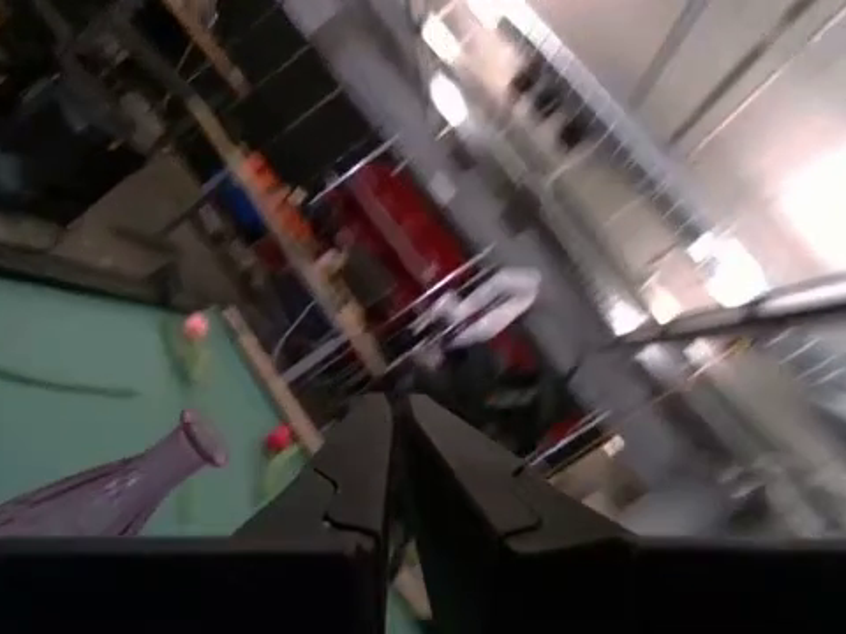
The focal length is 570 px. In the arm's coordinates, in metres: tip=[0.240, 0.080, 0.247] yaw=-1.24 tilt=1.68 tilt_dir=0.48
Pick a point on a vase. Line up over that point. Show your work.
Vase: at (101, 502)
Spot straight below the gripper: below the picture
Offset right in the picture ≈ 0.003 m
Offset up in the picture ≈ 0.162 m
Picture right, in the arm's axes = (cos(yaw), sin(yaw)) = (cos(-1.24), sin(-1.24)) = (0.325, -0.946)
Picture up, in the arm's axes = (-sin(yaw), cos(yaw)) = (0.946, 0.325)
Move = offset right × picture right + offset up × picture up = 0.003 × (0.325, -0.946) + 0.162 × (0.946, 0.325) = (0.154, 0.050) m
New position = tip + move = (0.240, 0.080) + (0.154, 0.050) = (0.394, 0.130) m
Distance to move = √(0.154² + 0.050²) = 0.162 m
Already lined up (within 0.02 m)? 0.162 ≥ 0.02, so no
